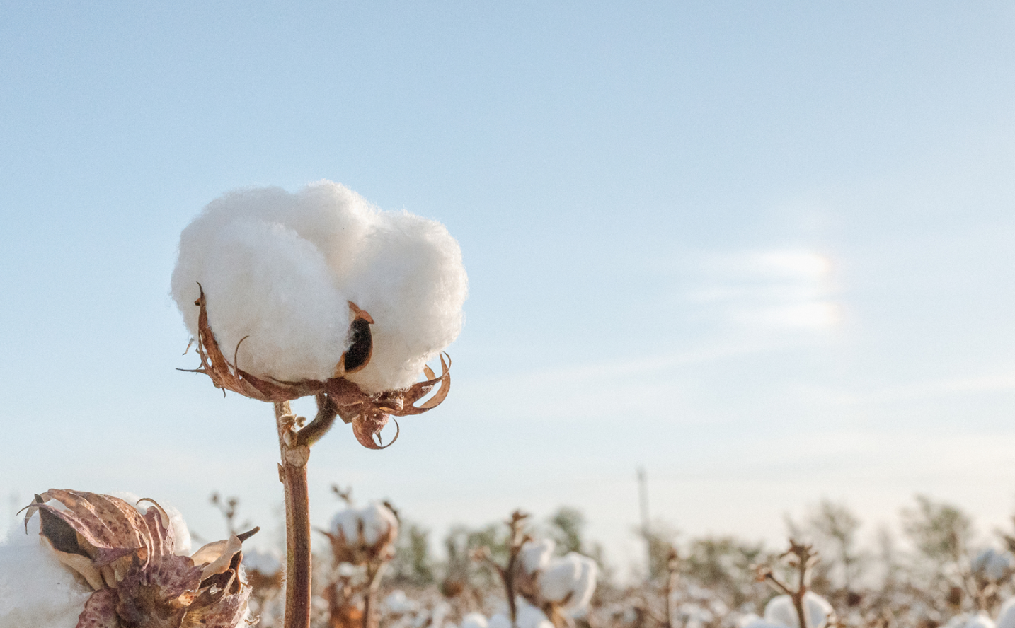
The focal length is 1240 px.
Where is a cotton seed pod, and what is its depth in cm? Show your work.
Pixel: (320, 299)
Opposite edges: (179, 259), (453, 338)
Apparent span = sqrt((453 - 179)**2 + (338 - 259)**2) = 285 px
True span ~ 7.3 cm
Depth = focal length * true span / apparent span = 1240 * 7.3 / 285 = 31.8 cm
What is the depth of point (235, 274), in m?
0.308
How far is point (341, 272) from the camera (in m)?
0.327
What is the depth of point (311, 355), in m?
0.306
